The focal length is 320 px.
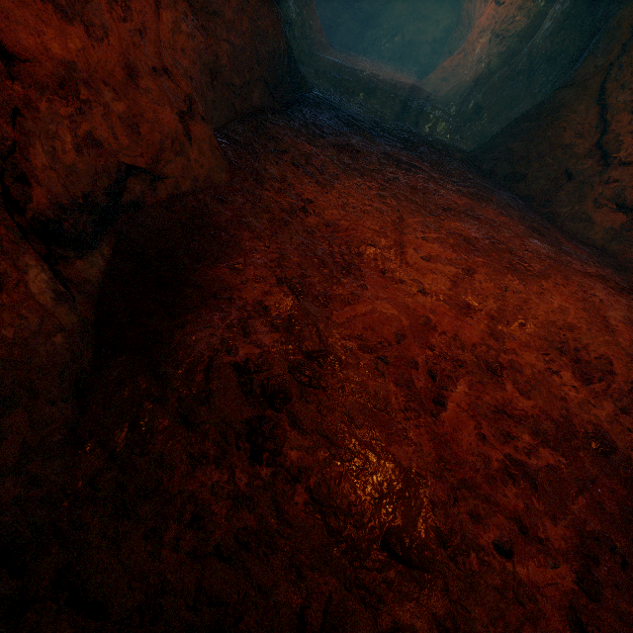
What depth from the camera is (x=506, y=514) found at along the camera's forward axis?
1363 millimetres

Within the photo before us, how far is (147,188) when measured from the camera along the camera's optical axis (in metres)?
2.04

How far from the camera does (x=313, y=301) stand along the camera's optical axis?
6.41ft

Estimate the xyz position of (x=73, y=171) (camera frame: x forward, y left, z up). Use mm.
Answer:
(1513, 1161, 693)

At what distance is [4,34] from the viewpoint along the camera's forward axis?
124 centimetres

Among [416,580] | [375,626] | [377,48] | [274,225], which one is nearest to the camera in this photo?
[375,626]

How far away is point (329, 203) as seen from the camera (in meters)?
2.92

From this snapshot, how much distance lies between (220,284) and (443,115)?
7420mm

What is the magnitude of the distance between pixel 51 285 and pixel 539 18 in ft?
34.9

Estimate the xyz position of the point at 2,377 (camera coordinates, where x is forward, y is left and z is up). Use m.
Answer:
(0.92, 0.91, -0.18)

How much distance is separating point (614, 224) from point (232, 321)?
15.7ft

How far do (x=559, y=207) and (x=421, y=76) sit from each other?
1239 cm

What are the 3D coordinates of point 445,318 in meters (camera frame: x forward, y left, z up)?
(2.16, -0.88, -0.02)

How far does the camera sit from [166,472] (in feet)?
3.65

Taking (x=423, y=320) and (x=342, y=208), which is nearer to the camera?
(x=423, y=320)

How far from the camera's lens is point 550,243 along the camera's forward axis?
352 centimetres

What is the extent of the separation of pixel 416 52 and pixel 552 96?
1270 centimetres

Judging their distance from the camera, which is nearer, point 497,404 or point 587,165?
point 497,404

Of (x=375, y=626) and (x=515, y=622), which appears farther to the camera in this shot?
(x=515, y=622)

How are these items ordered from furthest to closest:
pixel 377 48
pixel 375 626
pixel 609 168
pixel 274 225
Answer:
pixel 377 48, pixel 609 168, pixel 274 225, pixel 375 626

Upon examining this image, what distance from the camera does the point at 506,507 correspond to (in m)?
1.39

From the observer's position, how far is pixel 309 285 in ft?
6.70

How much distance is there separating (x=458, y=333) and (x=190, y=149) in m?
2.25
